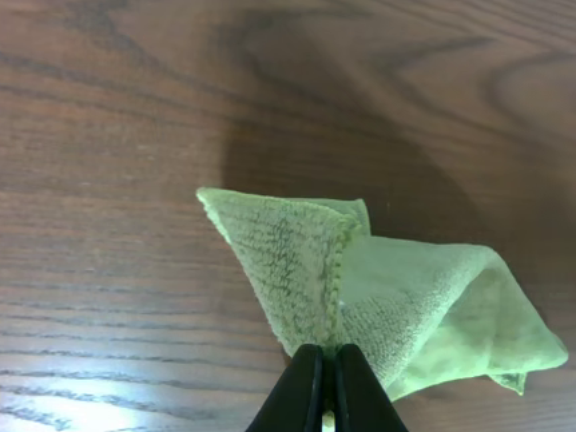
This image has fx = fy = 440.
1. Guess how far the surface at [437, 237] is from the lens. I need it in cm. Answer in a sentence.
From the lens, the surface at [437, 237] is about 32.7 cm away.
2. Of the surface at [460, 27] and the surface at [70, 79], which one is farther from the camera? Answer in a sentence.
Checking the surface at [70, 79] against the surface at [460, 27], the farther from the camera turns out to be the surface at [460, 27].
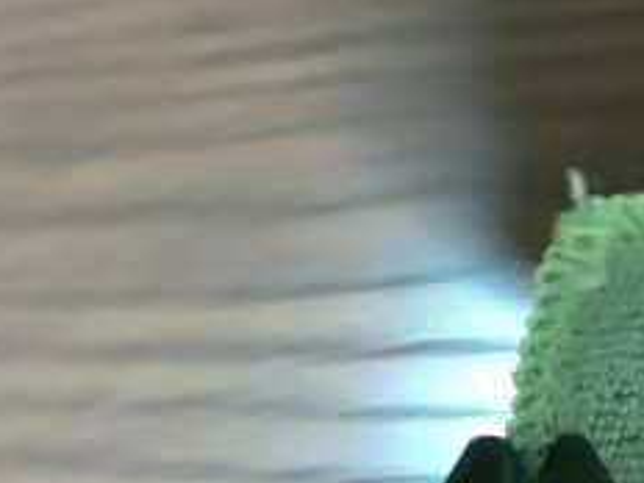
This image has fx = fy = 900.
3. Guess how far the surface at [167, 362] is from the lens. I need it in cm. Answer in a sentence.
From the lens, the surface at [167, 362] is about 14.8 cm away.
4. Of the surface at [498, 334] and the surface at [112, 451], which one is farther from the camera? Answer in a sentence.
Checking the surface at [112, 451] against the surface at [498, 334], the farther from the camera turns out to be the surface at [112, 451].
